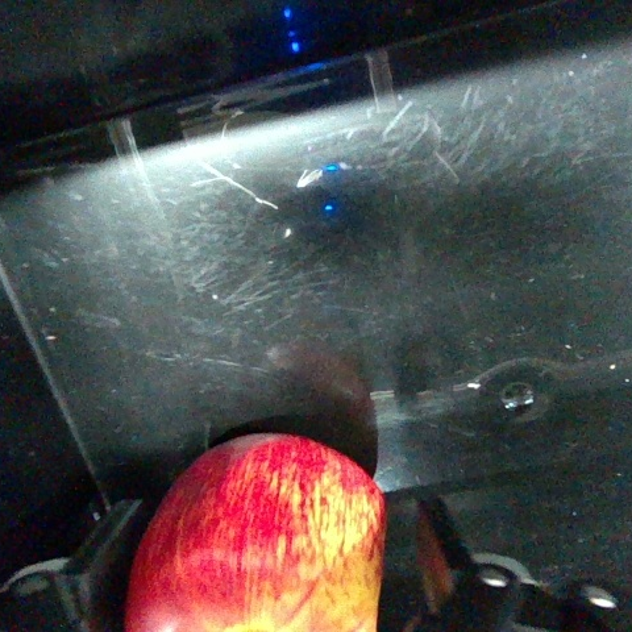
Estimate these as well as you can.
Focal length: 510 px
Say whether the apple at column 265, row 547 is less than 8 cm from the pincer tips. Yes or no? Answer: Yes
